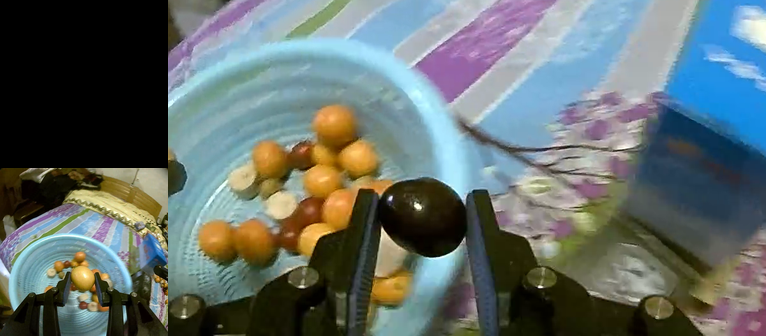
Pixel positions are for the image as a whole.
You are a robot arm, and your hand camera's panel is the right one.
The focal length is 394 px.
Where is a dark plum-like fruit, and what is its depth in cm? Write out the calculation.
Pixel: (420, 225)
Edges: (415, 178), (430, 258)
Span in the image = √((430 - 415)² + (258 - 178)²) = 81 px
Real span ≈ 2.5 cm
Distance = focal length · real span / span in the image = 394 · 2.5 / 81 = 12.2 cm
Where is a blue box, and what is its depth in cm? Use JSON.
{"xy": [743, 113], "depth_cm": 11.6}
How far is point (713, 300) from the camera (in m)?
0.193
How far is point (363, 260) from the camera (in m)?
0.088
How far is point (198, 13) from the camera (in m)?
1.262
